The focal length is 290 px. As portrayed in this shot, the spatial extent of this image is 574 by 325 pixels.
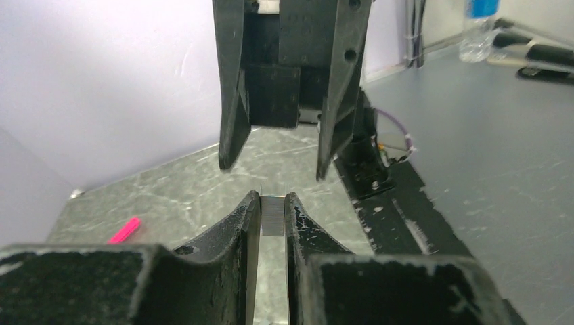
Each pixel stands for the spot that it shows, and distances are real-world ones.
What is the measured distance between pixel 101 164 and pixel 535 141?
0.985 m

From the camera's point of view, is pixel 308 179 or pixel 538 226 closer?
pixel 538 226

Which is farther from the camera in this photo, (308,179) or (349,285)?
(308,179)

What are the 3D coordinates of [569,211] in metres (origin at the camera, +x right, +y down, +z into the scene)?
(0.372, 0.062, 0.379)

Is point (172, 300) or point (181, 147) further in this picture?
point (181, 147)

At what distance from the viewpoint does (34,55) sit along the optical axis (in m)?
0.612

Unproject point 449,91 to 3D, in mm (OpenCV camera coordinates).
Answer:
(356, -158, 630)

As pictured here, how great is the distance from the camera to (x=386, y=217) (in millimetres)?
459

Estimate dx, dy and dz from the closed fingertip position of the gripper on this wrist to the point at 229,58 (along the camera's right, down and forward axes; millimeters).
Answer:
(-30, -85, 36)

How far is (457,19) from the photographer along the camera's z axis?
0.753 meters

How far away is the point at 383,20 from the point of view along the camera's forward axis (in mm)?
692

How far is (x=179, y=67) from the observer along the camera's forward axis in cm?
68.2

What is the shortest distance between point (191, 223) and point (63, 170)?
489mm

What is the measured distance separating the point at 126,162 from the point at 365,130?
0.676 m

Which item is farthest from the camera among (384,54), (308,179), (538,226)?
(384,54)

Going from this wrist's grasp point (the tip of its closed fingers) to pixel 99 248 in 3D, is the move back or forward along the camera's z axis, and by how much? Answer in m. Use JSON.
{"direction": "back", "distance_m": 0.115}

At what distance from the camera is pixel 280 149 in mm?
668

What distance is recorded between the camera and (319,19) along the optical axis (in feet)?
0.646

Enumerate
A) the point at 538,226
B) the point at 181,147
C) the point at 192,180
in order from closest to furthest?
the point at 538,226
the point at 192,180
the point at 181,147

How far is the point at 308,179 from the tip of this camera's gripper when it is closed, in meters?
0.426

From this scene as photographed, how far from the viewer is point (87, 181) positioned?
83.8 centimetres

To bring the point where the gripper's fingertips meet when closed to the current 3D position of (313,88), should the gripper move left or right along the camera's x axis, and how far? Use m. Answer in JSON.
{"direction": "right", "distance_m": 0.027}

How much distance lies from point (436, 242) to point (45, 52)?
82.7 centimetres

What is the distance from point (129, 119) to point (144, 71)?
5.56 inches

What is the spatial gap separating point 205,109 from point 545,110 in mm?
718

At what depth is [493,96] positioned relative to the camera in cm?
57.9

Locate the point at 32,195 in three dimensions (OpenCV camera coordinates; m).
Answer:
(-0.622, 0.076, 0.709)
